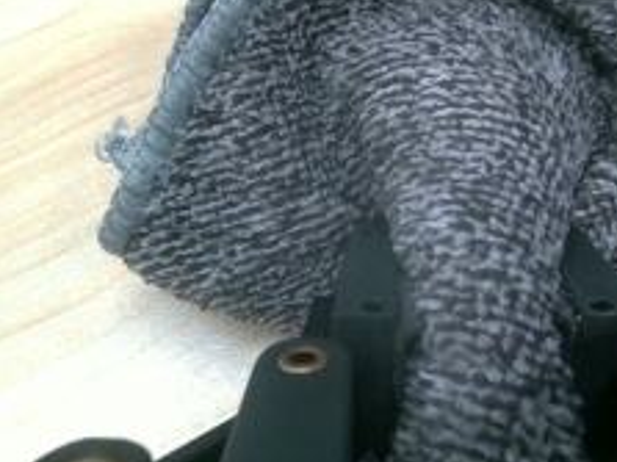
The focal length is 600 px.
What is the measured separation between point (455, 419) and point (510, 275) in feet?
0.059

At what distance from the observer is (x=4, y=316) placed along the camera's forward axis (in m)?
0.135

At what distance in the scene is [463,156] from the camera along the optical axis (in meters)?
0.077

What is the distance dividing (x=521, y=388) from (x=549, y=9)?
0.178 feet

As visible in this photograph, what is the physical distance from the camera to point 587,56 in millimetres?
84

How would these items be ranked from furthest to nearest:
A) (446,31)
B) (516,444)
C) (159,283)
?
(159,283)
(446,31)
(516,444)

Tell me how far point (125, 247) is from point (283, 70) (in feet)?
0.127

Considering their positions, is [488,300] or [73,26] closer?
[488,300]

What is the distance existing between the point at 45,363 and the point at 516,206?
102 mm

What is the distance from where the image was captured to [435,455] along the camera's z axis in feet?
0.211

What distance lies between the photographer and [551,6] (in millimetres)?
81

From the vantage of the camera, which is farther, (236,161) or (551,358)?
(236,161)

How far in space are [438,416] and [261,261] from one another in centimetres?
4.4

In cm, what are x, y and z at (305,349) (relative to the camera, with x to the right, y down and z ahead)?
(0.0, 1.4, 7.0)

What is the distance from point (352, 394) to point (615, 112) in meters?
0.059

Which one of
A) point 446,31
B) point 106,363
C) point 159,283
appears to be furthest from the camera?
point 106,363

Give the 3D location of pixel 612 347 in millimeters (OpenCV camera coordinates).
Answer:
(35, 14, 65)

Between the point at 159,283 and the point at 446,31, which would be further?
the point at 159,283

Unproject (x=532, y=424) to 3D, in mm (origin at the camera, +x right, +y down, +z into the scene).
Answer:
(25, 21, 63)

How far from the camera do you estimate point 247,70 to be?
0.091 metres

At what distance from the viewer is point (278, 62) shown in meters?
0.091

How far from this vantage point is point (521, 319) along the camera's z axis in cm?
6.7

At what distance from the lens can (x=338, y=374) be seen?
6.5 cm
